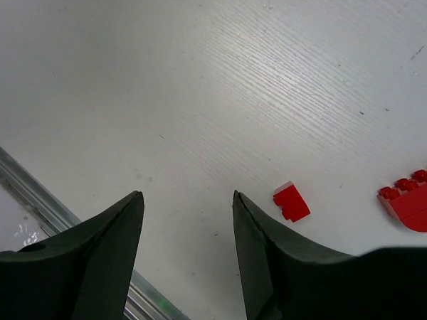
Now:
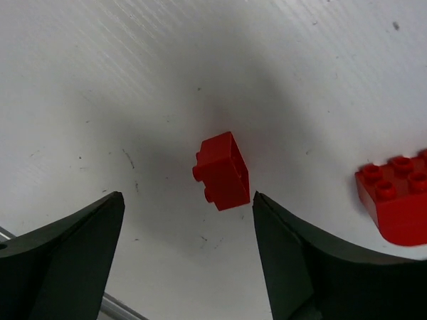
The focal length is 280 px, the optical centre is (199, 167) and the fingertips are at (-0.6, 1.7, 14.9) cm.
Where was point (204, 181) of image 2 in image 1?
[281, 205]
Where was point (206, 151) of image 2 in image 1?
[278, 192]
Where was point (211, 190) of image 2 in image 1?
[286, 210]
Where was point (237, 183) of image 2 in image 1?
[300, 202]
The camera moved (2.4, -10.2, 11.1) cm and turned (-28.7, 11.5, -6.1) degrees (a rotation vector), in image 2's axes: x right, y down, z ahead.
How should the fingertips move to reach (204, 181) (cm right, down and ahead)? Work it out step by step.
Same point in image 1: (281, 205)
Lens distortion: small
Without the rotation = (281, 205) rotated by (28.7, -11.5, 6.1) degrees = (228, 67)
Shift in y = 67 − 181 = -114 px
Pixels from centre = 67 − 167 = -100 px
Depth = (focal length × move down − pixels from centre × move ahead) ÷ shift = (280 × (-10.2) − (-100) × 11.1) ÷ (-114) = (-2856 − (-1110)) ÷ (-114) = -1746 ÷ (-114) = 15.3 cm
Right of the camera = (x − centre x) × depth ÷ focal length = (204 − 199) × 15.3 ÷ 280 = 0.3 cm
Down from the camera = (y − centre y) × depth ÷ focal length = (181 − 167) × 15.3 ÷ 280 = 0.8 cm
From the fingertips = (right, down, depth) − fingertips = (0.3, 0.8, 15.3) − (-0.6, 1.7, 14.9) = (0.9, -0.9, 0.4) cm
Between the fingers? maybe
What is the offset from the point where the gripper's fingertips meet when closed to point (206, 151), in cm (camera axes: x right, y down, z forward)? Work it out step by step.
Same point in image 1: (278, 192)
Lens distortion: small
Without the rotation = (278, 192) rotated by (28.7, -11.5, 6.1) degrees = (227, 52)
Shift in y = 52 − 151 = -99 px
Pixels from centre = 52 − 167 = -115 px
Depth = (focal length × move down − pixels from centre × move ahead) ÷ shift = (280 × (-10.2) − (-115) × 11.1) ÷ (-99) = (-2856 − (-1276.5)) ÷ (-99) = -1579.5 ÷ (-99) = 16.0 cm
Right of the camera = (x − centre x) × depth ÷ focal length = (206 − 199) × 16.0 ÷ 280 = 0.4 cm
Down from the camera = (y − centre y) × depth ÷ focal length = (151 − 167) × 16.0 ÷ 280 = -0.9 cm
From the fingertips = (right, down, depth) − fingertips = (0.4, -0.9, 16.0) − (-0.6, 1.7, 14.9) = (1.0, -2.6, 1.1) cm
Between the fingers? no
